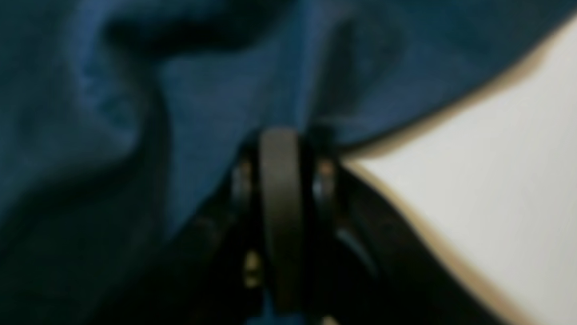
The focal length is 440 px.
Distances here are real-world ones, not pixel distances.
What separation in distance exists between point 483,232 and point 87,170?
9.6 cm

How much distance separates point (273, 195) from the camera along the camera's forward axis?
0.095 meters

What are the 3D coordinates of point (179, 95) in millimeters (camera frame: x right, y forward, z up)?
(-26, 109, 16)

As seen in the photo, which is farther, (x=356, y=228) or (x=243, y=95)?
(x=243, y=95)

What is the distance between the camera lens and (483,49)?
104mm

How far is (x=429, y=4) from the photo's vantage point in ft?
0.357

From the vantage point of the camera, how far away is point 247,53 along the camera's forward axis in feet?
0.364

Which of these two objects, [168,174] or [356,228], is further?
[168,174]

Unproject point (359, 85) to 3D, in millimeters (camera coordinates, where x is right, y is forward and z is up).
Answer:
(17, 105, 18)

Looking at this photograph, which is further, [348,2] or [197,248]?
[348,2]

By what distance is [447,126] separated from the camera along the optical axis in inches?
4.20

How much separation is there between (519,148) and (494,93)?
1.5cm

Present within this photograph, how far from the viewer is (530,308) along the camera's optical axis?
104 millimetres

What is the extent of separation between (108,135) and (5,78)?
3.2cm

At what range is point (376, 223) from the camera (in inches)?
3.23

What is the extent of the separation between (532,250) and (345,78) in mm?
63

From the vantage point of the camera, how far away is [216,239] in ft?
0.259

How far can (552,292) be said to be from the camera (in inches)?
4.09

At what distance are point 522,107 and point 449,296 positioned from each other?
0.064 meters

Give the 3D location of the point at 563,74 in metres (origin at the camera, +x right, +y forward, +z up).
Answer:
(0.068, 0.108, 0.021)

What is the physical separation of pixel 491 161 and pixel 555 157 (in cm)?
1.6
